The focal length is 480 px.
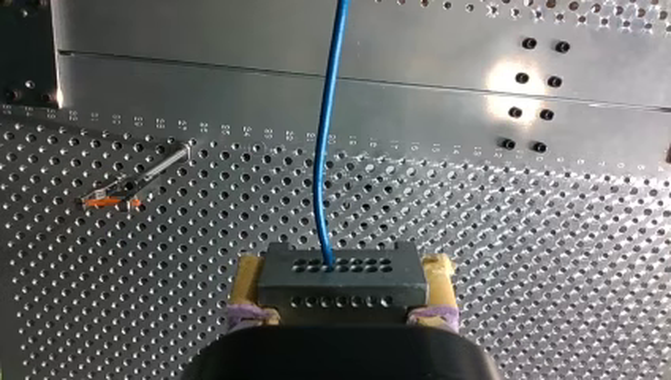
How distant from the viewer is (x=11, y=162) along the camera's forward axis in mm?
458

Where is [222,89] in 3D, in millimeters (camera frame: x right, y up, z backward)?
(-106, 105, -439)

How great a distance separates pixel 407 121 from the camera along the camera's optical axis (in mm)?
449

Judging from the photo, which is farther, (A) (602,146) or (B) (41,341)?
(B) (41,341)

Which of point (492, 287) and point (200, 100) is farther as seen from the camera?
point (492, 287)

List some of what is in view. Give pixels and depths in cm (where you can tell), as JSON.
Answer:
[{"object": "perforated table", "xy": [507, 78], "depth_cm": 43.7}, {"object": "connector", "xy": [341, 293]}]

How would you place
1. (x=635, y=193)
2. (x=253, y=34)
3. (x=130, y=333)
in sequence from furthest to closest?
(x=130, y=333), (x=635, y=193), (x=253, y=34)

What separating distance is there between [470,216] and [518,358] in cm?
18.2

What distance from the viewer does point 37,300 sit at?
19.92 inches

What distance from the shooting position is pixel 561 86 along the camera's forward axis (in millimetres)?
440

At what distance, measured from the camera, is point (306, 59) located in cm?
43.0

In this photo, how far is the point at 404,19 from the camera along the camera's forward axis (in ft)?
1.381

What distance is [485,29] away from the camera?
424 mm

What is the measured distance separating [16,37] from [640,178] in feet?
1.947

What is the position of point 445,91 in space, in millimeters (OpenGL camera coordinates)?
(100, 104, -441)

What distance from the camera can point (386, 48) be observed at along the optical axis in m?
0.428

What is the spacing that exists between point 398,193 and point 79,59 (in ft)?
1.043

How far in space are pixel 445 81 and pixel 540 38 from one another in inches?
3.53
